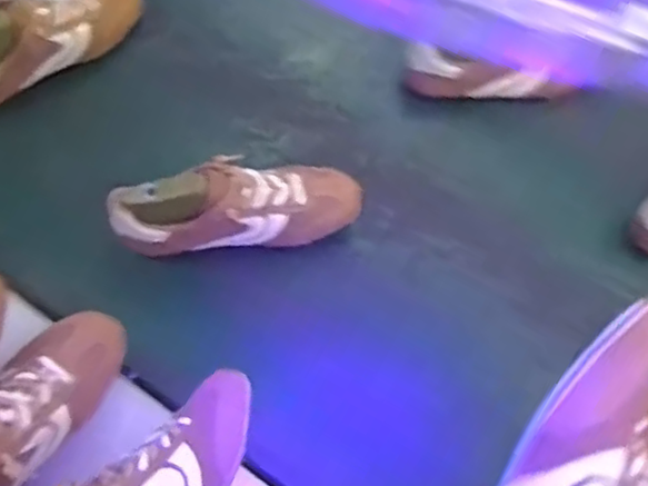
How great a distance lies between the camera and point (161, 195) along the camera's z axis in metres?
0.676

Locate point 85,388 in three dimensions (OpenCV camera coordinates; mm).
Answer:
(-196, 119, 592)

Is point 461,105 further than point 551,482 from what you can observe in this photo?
Yes

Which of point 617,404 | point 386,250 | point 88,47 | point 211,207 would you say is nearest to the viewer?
point 617,404

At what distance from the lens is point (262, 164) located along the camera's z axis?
79.5 cm

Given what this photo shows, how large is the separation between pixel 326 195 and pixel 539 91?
1.023ft

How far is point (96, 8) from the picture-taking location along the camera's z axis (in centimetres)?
82.1

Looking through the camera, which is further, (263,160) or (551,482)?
(263,160)

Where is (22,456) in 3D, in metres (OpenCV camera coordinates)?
(-0.229, 0.162, 0.546)

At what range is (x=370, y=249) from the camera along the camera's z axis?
74.9 centimetres

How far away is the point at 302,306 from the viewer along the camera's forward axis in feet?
2.352

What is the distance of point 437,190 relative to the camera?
2.617 ft

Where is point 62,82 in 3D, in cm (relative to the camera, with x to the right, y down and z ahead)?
(-29.3, -17.9, 83.3)

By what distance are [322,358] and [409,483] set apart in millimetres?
139

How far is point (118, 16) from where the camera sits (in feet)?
2.762

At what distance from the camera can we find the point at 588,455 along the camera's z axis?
0.385m

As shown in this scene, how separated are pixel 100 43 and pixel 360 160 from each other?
0.322 m

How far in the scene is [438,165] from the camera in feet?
2.685

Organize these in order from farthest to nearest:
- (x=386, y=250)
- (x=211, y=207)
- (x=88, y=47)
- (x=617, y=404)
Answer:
(x=88, y=47) → (x=386, y=250) → (x=211, y=207) → (x=617, y=404)

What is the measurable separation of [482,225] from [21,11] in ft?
1.707

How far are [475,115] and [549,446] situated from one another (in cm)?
53.7

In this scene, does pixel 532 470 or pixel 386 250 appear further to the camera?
pixel 386 250

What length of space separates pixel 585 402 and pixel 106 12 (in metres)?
0.672
